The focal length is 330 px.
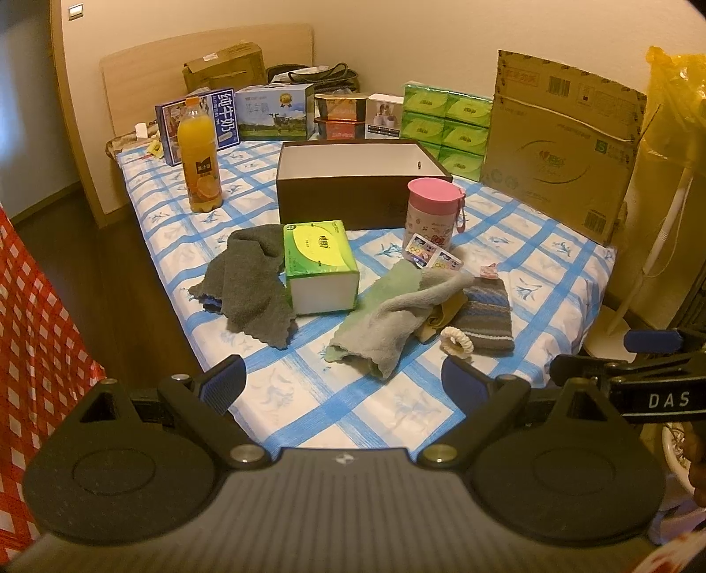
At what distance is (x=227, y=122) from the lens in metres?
1.049

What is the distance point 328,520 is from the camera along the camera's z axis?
0.139 ft

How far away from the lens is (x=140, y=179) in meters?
0.915

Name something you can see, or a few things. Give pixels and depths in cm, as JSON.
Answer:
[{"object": "tissue pack", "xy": [318, 256], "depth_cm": 45.8}, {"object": "paler grey cloth", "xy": [397, 318], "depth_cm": 41.5}, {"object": "brown box", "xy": [353, 194], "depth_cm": 60.4}, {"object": "milk carton", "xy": [226, 118], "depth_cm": 103.6}, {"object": "juice bottle", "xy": [200, 163], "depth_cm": 65.8}, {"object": "cardboard box", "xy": [601, 146], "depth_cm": 53.2}]

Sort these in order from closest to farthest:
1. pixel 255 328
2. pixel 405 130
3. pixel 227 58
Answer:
pixel 255 328, pixel 405 130, pixel 227 58

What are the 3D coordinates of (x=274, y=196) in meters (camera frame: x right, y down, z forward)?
(-0.166, -0.197, 0.765)

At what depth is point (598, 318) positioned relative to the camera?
1021 millimetres

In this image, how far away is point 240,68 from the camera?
143.5 cm

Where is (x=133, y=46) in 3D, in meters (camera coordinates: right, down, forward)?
(-1.121, -1.240, 1.150)

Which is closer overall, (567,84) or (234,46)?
(567,84)

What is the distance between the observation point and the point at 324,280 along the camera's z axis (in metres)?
0.444

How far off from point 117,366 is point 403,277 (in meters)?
1.073

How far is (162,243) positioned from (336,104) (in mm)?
746

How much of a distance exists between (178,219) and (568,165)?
0.944 meters

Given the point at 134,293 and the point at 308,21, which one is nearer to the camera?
the point at 134,293

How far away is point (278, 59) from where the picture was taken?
1730 mm

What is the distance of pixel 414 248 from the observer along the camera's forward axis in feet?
1.791

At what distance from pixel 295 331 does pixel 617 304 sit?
1350 mm
